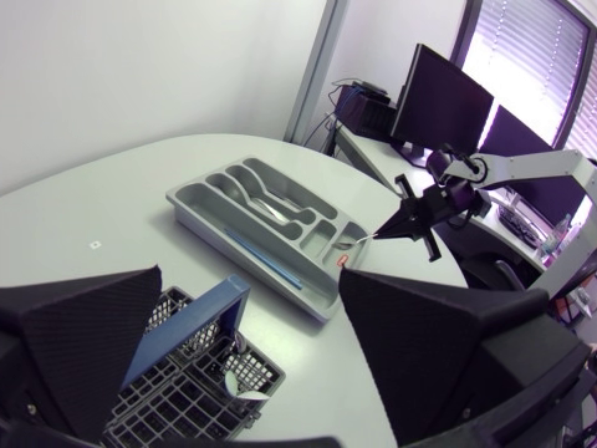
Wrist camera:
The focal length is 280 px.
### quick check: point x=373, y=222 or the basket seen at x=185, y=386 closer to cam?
the basket seen at x=185, y=386

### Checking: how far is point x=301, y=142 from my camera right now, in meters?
1.014m

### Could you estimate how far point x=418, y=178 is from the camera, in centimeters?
117.8cm

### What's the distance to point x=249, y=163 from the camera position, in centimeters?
67.7cm

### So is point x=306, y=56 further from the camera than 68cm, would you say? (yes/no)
yes

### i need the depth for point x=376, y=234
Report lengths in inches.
19.0in

